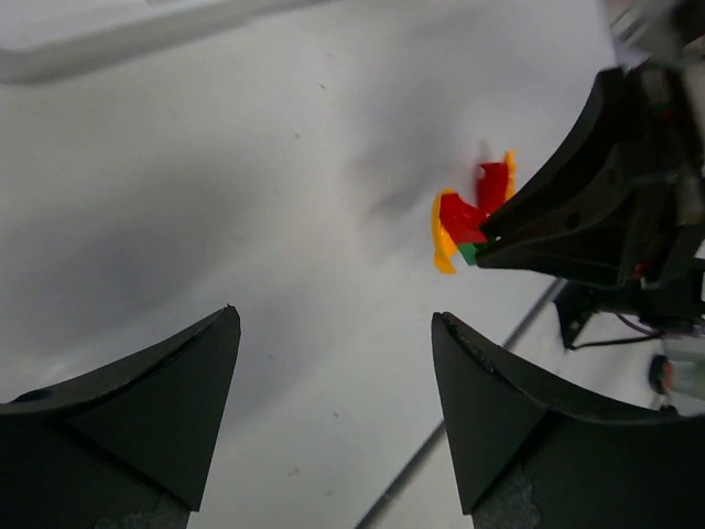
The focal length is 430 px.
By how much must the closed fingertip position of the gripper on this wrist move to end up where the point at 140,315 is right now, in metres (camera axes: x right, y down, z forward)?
(-0.103, 0.007, 0.071)

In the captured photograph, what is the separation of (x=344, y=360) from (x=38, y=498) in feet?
0.859

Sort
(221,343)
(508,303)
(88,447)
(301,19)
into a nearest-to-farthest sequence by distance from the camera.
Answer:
(88,447)
(221,343)
(301,19)
(508,303)

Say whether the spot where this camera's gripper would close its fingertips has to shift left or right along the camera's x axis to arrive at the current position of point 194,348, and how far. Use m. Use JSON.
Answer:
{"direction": "left", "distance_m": 0.033}

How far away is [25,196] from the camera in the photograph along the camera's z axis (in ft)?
0.613

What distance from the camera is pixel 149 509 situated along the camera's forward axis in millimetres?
85

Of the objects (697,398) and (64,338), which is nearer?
(64,338)

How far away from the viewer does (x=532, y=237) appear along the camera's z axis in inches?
8.96

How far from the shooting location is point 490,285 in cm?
44.0

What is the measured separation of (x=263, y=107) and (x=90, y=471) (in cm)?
23.4

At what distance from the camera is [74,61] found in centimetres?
19.4

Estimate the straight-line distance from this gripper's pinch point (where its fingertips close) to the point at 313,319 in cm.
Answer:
14.7

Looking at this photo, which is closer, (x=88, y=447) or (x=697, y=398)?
(x=88, y=447)

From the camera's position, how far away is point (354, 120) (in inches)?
12.14

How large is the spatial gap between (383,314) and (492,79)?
26.4 cm

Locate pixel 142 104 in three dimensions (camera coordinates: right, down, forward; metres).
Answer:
(-0.105, -0.082, 0.216)

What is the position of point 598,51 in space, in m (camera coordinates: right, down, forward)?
(0.347, -0.303, 0.597)

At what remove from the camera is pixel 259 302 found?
266 millimetres

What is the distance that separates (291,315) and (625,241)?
19.2cm

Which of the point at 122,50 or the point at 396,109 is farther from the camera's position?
the point at 396,109

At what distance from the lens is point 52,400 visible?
70mm

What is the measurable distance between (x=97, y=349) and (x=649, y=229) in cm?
26.1

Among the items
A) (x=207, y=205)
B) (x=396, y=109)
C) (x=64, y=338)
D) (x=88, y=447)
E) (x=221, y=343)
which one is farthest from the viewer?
(x=396, y=109)

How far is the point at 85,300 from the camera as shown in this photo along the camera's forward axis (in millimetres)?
204

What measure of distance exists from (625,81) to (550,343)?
410mm

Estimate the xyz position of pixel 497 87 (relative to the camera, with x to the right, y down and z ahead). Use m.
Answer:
(0.147, -0.180, 0.430)

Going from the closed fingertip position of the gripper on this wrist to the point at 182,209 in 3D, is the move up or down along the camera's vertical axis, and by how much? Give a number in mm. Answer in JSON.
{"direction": "up", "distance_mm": 49}
